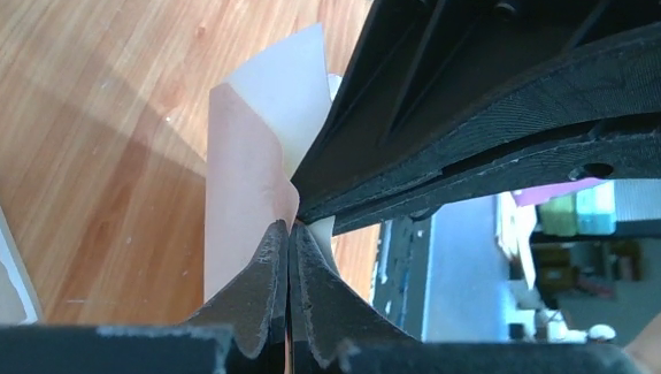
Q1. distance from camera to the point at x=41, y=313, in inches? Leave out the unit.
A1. 7.6

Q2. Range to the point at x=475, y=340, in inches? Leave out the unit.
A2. 27.7

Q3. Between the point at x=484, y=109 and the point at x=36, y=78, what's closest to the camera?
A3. point at x=484, y=109

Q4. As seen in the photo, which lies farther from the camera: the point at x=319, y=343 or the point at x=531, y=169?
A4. point at x=531, y=169

